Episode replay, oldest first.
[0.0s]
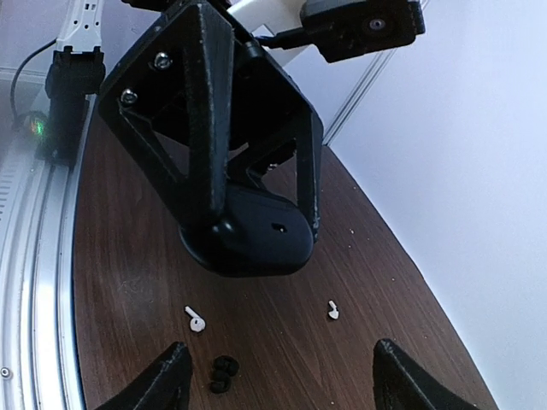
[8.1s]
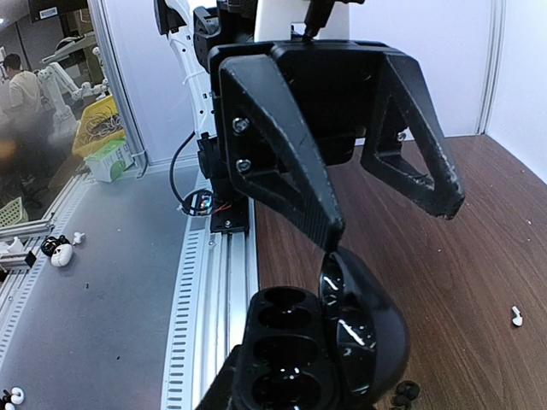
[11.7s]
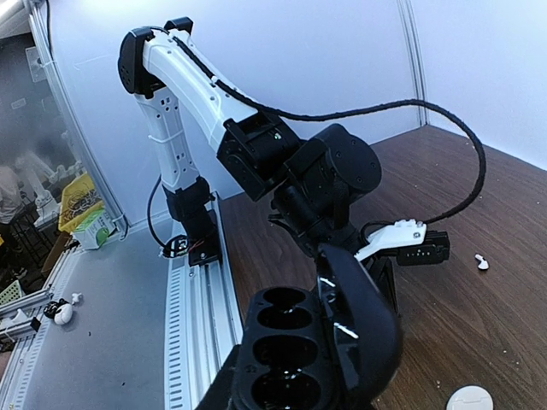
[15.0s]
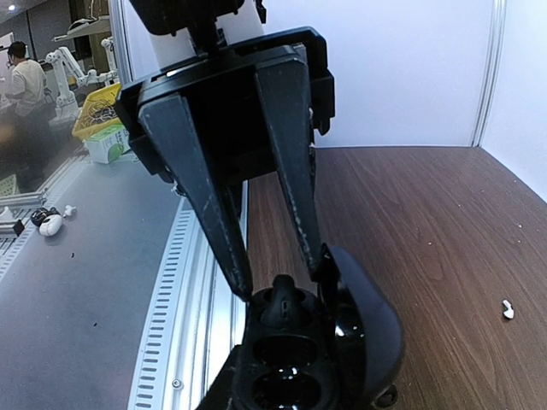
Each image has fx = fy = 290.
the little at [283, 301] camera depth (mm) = 81
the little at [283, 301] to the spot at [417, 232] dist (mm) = 429
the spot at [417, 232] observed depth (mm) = 442
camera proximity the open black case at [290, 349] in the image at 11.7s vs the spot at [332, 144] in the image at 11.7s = open black case at [290, 349] in the image at 11.7s
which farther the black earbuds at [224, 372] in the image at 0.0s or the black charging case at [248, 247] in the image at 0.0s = black earbuds
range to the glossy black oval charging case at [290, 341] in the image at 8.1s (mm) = 70
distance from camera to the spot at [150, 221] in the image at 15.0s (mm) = 484
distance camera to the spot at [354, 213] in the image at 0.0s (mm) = 687
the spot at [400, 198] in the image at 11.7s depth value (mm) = 546
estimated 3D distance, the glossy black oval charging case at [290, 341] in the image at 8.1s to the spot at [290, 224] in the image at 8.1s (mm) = 429
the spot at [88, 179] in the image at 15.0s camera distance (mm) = 629
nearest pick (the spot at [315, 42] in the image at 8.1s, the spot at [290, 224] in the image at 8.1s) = spot at [315, 42] in the image at 8.1s
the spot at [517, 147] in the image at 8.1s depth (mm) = 610
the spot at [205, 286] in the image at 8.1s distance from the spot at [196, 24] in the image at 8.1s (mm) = 346
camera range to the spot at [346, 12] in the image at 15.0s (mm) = 570
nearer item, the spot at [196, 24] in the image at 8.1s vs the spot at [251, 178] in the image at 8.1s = spot at [251, 178] in the image at 8.1s
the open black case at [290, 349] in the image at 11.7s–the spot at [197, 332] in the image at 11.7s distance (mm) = 382
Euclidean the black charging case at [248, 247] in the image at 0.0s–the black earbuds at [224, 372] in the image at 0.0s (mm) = 244
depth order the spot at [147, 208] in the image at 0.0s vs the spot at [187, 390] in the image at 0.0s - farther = spot at [147, 208] in the image at 0.0s
